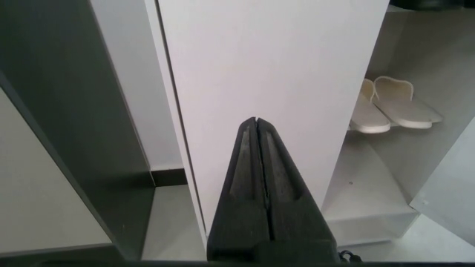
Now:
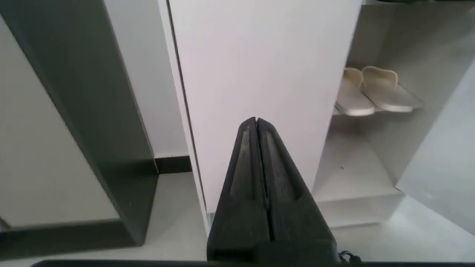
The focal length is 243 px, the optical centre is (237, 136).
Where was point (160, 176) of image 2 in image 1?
[157, 188]
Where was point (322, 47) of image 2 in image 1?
[340, 61]
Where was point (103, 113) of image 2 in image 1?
[93, 128]
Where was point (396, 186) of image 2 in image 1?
[410, 204]
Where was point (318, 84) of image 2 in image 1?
[334, 101]
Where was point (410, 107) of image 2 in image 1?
[429, 123]
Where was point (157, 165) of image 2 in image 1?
[154, 178]
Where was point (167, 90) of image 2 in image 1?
[164, 100]
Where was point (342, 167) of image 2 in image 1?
[351, 183]
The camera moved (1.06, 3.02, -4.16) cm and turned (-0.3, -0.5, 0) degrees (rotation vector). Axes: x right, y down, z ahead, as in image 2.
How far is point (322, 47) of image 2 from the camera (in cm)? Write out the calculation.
Match in image 1: (340, 61)
Lens distortion: small
Corrected for the turn = (340, 61) rotated by (0.3, 0.5, 0) degrees = (343, 59)
Shift in x = 343 - 322 = 21 px
Pixels from centre = 343 - 237 = 106 px
Depth = (focal length * move right - pixels from centre * move ahead) / shift = (243 * 1.06 - 106 * (-4.16)) / 21 = (257.58 - (-440.96)) / 21 = 698.54 / 21 = 33.3 cm
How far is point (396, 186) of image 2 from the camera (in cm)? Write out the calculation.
Match in image 1: (410, 204)
Lens distortion: small
Corrected for the turn = (410, 204) rotated by (0.3, 0.5, 0) degrees = (413, 203)
Shift in x = 413 - 396 = 17 px
Pixels from centre = 413 - 237 = 176 px
Depth = (focal length * move right - pixels from centre * move ahead) / shift = (243 * 1.06 - 176 * (-4.16)) / 17 = (257.58 - (-732.16)) / 17 = 989.74 / 17 = 58.2 cm
